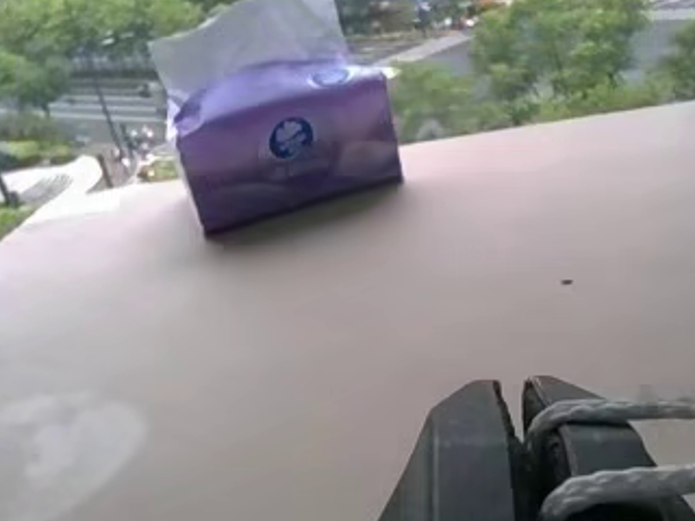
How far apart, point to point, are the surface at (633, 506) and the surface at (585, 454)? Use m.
0.007m
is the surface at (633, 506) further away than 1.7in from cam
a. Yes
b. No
a
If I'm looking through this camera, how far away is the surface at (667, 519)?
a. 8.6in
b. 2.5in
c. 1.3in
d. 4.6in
b
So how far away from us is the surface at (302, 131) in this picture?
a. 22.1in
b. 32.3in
a
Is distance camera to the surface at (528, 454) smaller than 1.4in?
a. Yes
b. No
b
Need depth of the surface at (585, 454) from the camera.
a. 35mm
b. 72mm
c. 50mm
b
